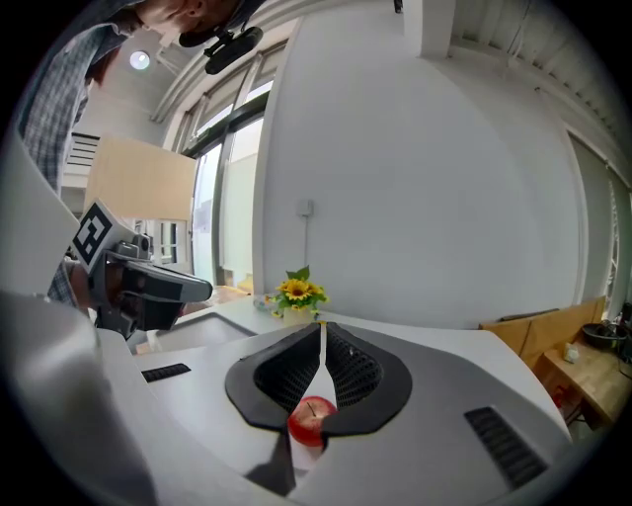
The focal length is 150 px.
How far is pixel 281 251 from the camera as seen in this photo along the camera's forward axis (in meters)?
0.81

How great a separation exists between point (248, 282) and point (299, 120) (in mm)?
1378

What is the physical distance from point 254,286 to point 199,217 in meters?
1.53

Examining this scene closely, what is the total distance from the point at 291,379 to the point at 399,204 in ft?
2.22

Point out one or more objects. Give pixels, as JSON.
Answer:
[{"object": "apple", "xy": [311, 419]}]

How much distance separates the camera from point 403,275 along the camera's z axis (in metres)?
0.59

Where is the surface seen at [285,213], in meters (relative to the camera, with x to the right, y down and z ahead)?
(-0.199, -0.202, 0.790)

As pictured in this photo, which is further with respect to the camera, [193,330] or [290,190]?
[290,190]

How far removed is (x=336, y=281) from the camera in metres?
0.71

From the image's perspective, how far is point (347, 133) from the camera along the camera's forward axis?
0.64 metres

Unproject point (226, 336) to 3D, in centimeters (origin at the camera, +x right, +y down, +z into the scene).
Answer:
(-30.6, 27.3, 39.3)

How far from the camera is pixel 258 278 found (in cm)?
86.6

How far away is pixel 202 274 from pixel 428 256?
2288 millimetres

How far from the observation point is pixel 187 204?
111.2 centimetres

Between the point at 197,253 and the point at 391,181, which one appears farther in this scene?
the point at 197,253

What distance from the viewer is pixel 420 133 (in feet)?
1.67

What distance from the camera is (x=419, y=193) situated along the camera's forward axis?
1.790ft
